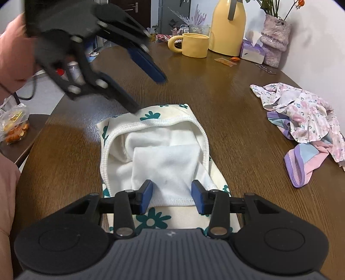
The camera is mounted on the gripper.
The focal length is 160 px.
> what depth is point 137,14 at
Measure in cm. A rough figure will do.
283 cm
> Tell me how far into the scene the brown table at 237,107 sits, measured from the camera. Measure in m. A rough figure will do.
0.30 m
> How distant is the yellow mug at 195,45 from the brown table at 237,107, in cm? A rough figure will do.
31 cm
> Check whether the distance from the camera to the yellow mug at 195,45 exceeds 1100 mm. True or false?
false
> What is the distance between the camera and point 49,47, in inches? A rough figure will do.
4 in
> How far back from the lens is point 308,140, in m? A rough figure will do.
0.21 m
